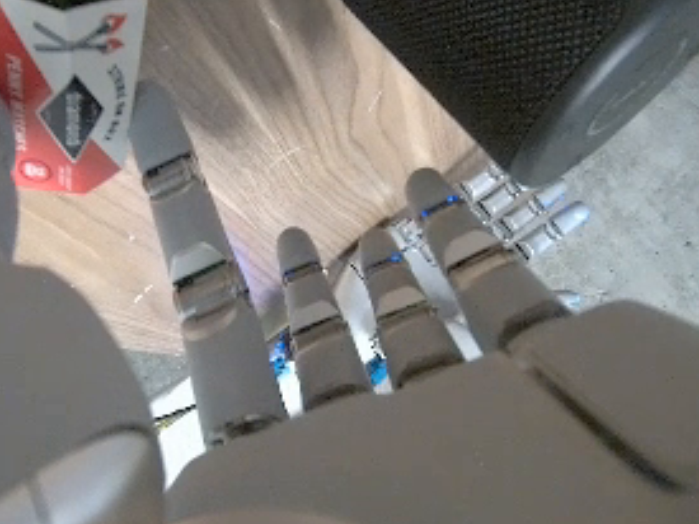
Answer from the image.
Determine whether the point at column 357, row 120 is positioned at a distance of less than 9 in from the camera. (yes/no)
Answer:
No
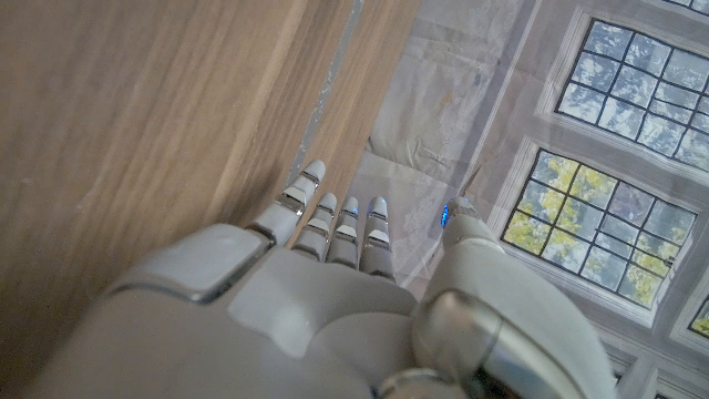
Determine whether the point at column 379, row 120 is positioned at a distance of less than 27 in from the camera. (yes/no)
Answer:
Yes
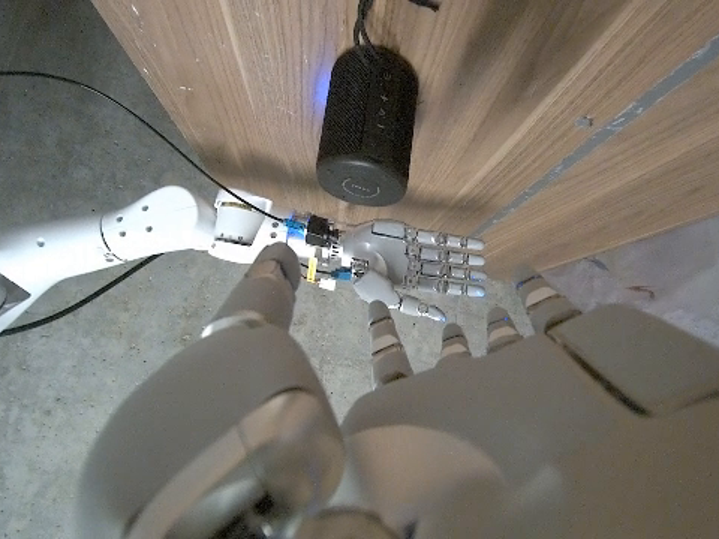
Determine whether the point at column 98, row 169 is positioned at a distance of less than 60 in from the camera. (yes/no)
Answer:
Yes
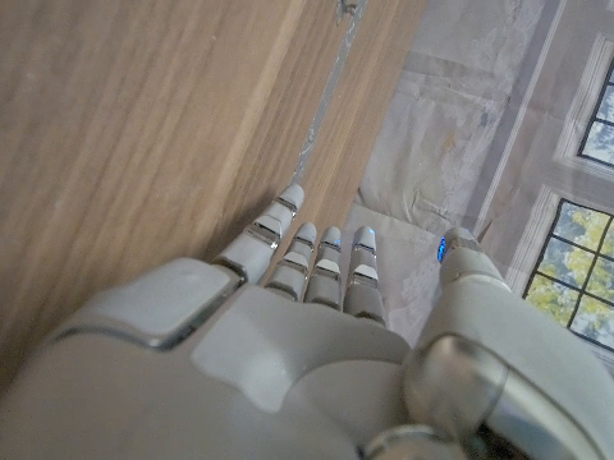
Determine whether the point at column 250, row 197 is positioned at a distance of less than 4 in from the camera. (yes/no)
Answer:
No
